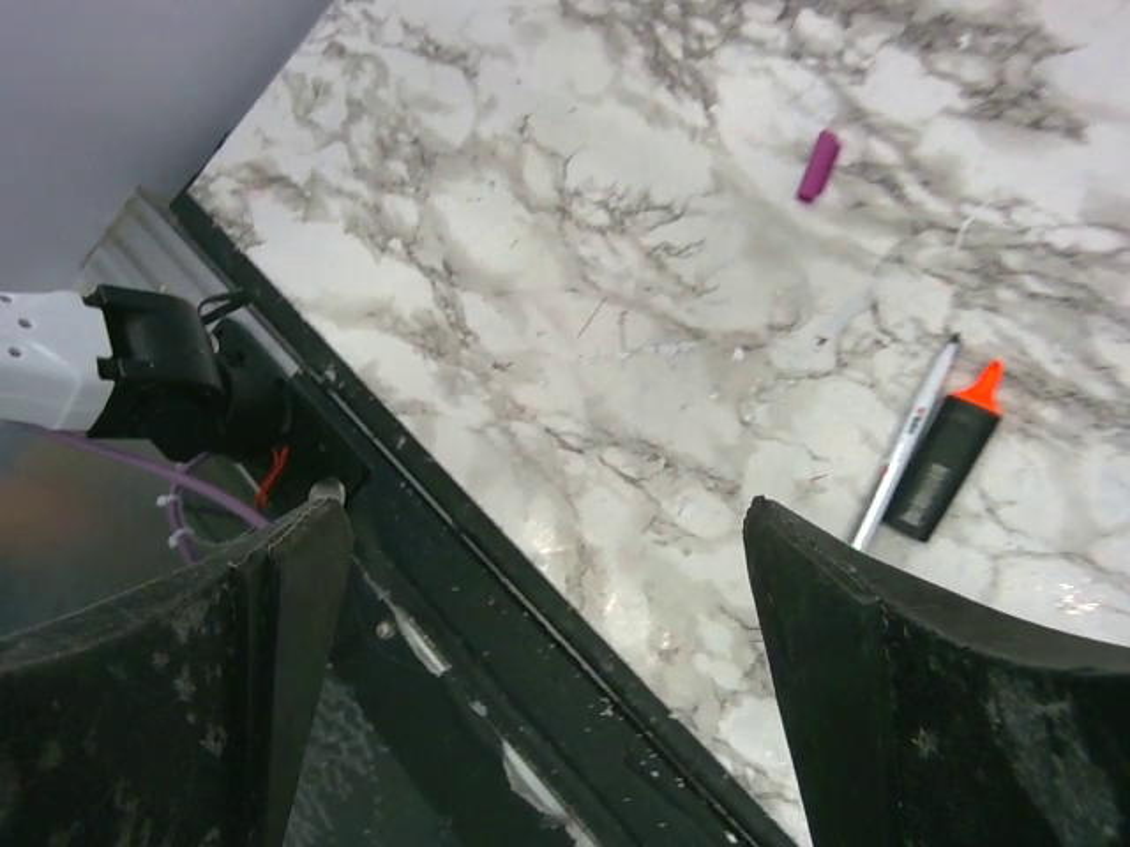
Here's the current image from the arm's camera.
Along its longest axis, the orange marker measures 101 mm.
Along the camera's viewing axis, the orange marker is 343 mm out.
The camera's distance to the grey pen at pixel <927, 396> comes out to 358 mm.
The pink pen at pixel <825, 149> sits 403 mm from the camera.
